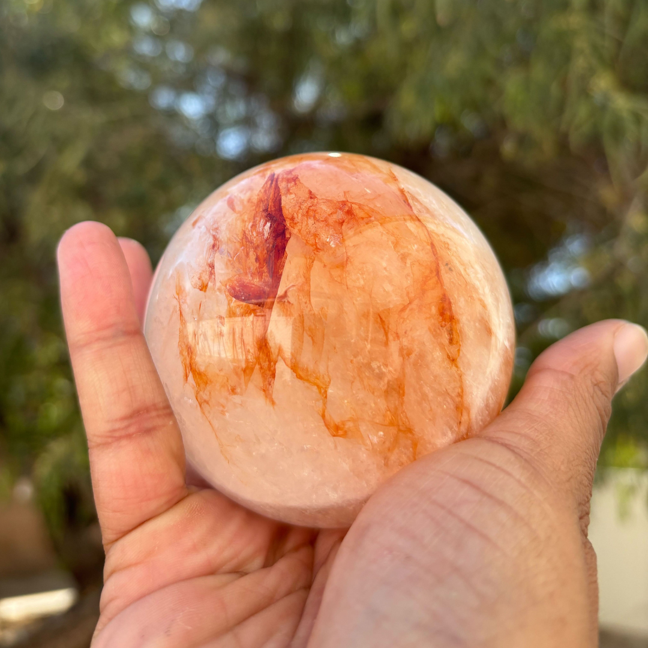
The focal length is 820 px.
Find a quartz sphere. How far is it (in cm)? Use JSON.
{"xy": [326, 332], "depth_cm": 16.0}
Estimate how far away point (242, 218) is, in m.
0.17
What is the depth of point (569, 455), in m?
0.17
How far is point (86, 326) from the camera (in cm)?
18.7
